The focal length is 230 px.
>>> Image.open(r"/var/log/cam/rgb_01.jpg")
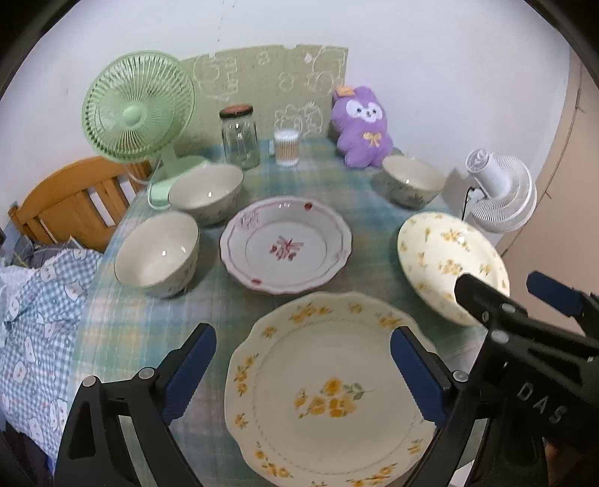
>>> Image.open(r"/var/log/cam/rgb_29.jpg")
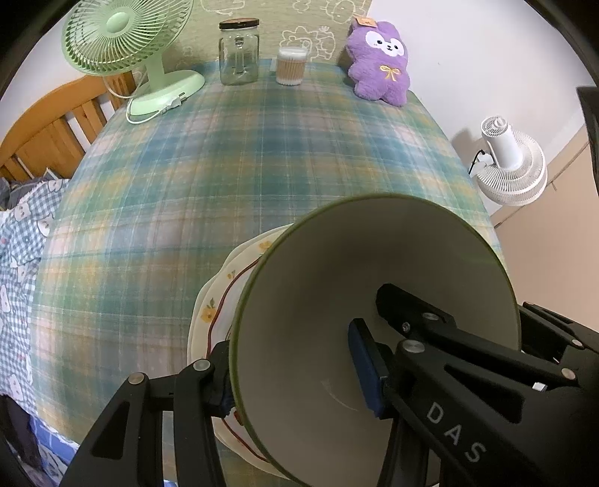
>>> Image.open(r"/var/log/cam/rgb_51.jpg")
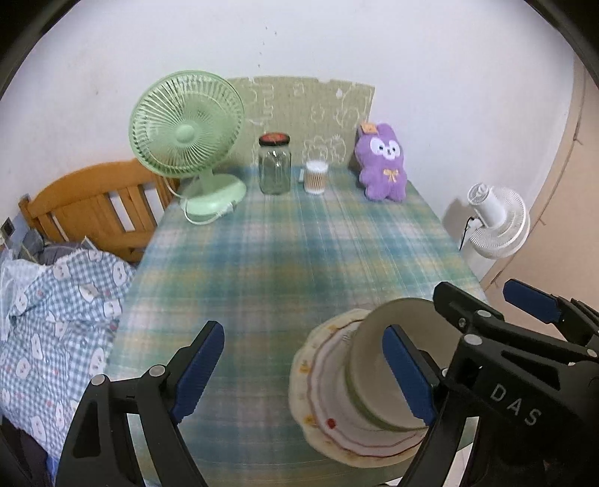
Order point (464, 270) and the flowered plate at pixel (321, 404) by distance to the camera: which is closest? flowered plate at pixel (321, 404)
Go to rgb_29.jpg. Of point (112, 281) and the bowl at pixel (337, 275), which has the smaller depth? bowl at pixel (337, 275)
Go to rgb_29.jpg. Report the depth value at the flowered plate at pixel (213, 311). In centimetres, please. 14.7
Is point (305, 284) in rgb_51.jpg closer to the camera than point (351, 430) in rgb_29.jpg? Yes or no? no
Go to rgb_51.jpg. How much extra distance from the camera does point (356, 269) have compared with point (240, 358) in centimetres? 11.9
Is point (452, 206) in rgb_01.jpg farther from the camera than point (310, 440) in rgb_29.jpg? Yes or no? yes
